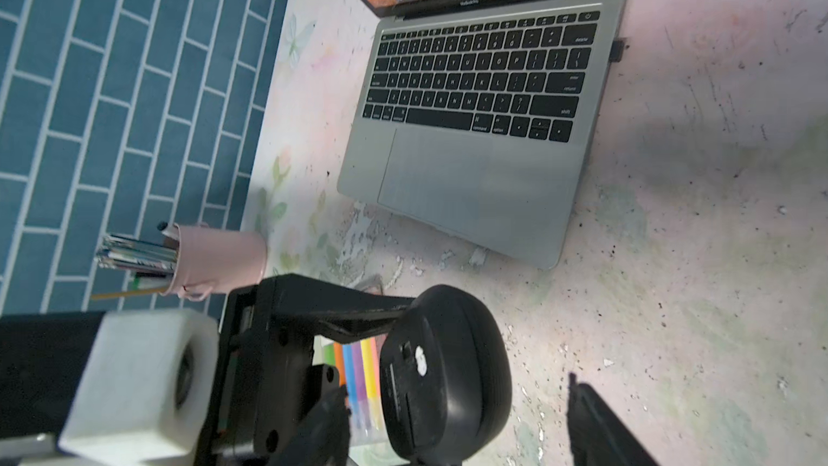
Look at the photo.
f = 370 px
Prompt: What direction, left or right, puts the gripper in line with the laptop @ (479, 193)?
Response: Right

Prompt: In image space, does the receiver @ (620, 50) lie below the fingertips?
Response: Nope

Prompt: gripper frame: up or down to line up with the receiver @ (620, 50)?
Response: Up

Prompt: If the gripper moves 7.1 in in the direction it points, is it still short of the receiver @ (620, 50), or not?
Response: Yep

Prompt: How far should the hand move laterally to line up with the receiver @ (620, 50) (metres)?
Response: Right 0.129 m

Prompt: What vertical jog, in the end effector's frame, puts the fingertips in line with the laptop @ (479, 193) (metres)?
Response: Down 0.062 m

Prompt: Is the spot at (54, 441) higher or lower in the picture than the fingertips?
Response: Lower

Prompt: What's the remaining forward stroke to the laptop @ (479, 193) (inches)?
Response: ~9.3 in

